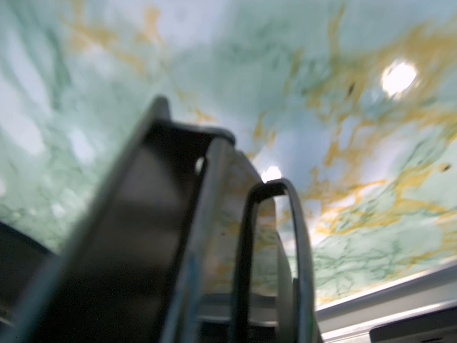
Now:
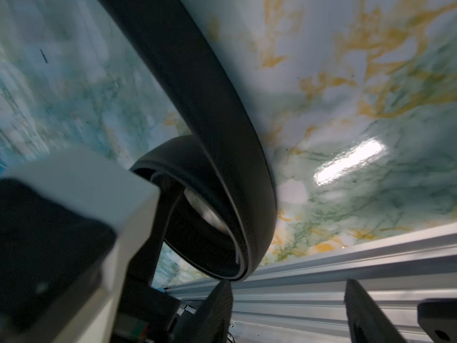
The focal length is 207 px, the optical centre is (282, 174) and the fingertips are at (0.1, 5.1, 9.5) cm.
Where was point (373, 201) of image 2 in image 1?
[331, 279]
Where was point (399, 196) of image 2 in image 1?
[350, 274]
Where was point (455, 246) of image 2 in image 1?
[385, 294]
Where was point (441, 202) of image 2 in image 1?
[377, 274]
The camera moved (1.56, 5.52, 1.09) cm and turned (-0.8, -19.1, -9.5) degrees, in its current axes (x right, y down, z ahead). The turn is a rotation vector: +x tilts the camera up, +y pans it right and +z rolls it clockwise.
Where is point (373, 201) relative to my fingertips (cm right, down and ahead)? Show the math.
In image 1: (331, 279)
Lens distortion: small
Corrected for the turn = (331, 279) rotated by (0.8, 19.1, 9.5) degrees = (391, 303)
Parallax in y = 303 - 201 = 102 px
Pixels from centre = 303 - 174 = 129 px
Depth = (focal length * move down - pixels from centre * move ahead) / parallax = (207 * 5.52 - 129 * 1.09) / 102 = (1142.64 - 140.61) / 102 = 1002.03 / 102 = 9.8 cm
Right of the camera = (x - centre x) * depth / focal length = (373 - 282) * 9.8 / 207 = 4.3 cm
Down from the camera = (y - centre y) * depth / focal length = (201 - 174) * 9.8 / 207 = 1.3 cm
Offset = (right, down, depth) - fingertips = (4.3, 1.3, 9.8) - (0.1, 5.1, 9.5) = (4.2, -3.8, 0.3) cm
Would the fingertips close on that exact spot? no
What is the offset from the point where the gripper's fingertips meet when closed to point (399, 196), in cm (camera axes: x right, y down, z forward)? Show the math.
In image 1: (350, 274)
Lens distortion: small
Corrected for the turn = (350, 274) rotated by (0.8, 19.1, 9.5) degrees = (416, 305)
Parallax in y = 305 - 196 = 109 px
Pixels from centre = 305 - 174 = 131 px
Depth = (focal length * move down - pixels from centre * move ahead) / parallax = (207 * 5.52 - 131 * 1.09) / 109 = (1142.64 - 142.79) / 109 = 999.85 / 109 = 9.2 cm
Right of the camera = (x - centre x) * depth / focal length = (399 - 282) * 9.2 / 207 = 5.2 cm
Down from the camera = (y - centre y) * depth / focal length = (196 - 174) * 9.2 / 207 = 1.0 cm
Offset = (right, down, depth) - fingertips = (5.2, 1.0, 9.2) - (0.1, 5.1, 9.5) = (5.1, -4.1, -0.3) cm
Would the fingertips close on that exact spot? no
